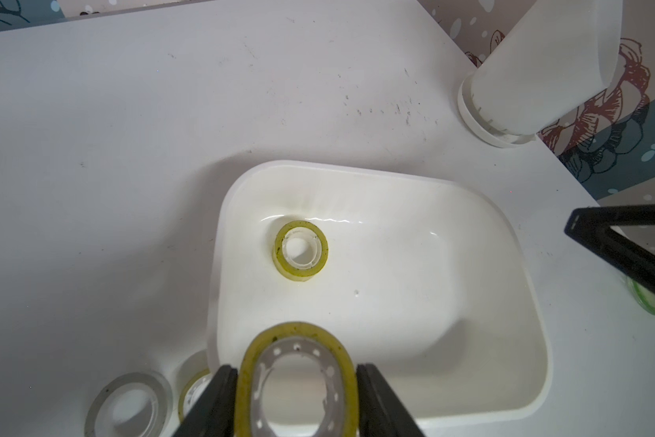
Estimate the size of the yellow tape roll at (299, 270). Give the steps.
Real size: about 5.0 cm
Edge pixels: (300, 220), (300, 280)
Apparent size = 280 - 220 = 60 px
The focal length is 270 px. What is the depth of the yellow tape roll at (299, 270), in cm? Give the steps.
Depth = focal length * real size / apparent size = 270 * 5.0 / 60 = 22.5 cm
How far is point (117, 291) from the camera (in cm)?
20.7
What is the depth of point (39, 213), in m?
0.216
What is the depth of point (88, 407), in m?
0.179
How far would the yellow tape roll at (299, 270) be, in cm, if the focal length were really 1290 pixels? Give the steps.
Depth = focal length * real size / apparent size = 1290 * 5.0 / 60 = 107.5 cm
